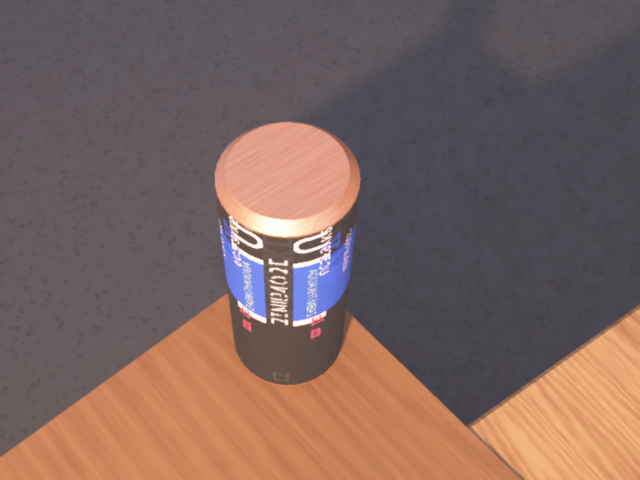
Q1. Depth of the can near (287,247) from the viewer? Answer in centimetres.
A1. 29.5 centimeters

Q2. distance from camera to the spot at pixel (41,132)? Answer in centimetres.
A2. 142.5 centimeters

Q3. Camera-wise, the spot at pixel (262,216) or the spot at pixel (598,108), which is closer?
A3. the spot at pixel (262,216)

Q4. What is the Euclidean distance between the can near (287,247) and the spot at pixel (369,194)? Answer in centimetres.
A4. 108.3 centimeters

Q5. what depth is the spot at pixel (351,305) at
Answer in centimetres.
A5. 125.4 centimeters

